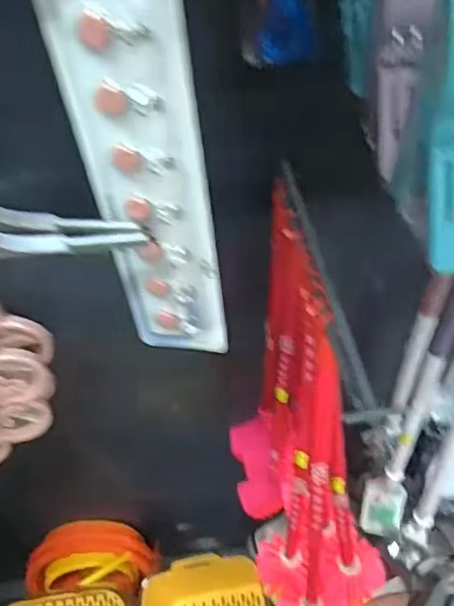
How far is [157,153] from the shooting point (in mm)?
445

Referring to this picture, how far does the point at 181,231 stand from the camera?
49.6 centimetres

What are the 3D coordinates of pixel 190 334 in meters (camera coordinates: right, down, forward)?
(-0.035, 0.034, 0.572)

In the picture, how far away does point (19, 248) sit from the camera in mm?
447

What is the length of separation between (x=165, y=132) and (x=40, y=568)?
41.63 inches

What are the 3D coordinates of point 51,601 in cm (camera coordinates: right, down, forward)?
(-33.0, 56.2, 102.5)

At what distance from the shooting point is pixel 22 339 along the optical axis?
2.307 ft

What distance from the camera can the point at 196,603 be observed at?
103.5cm

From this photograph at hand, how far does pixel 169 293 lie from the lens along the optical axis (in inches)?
21.70

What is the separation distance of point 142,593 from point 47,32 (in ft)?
2.966

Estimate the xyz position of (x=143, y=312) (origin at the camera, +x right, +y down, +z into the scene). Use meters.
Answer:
(-0.082, 0.013, 0.581)

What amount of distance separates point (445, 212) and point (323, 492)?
321 mm

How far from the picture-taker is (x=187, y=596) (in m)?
0.998

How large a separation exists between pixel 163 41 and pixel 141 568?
1.092 meters

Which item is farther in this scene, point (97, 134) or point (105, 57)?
point (97, 134)

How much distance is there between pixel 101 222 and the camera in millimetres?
502

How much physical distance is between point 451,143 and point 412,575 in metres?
0.655

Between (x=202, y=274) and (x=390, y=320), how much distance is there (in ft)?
1.718

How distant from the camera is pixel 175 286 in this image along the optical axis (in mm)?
543
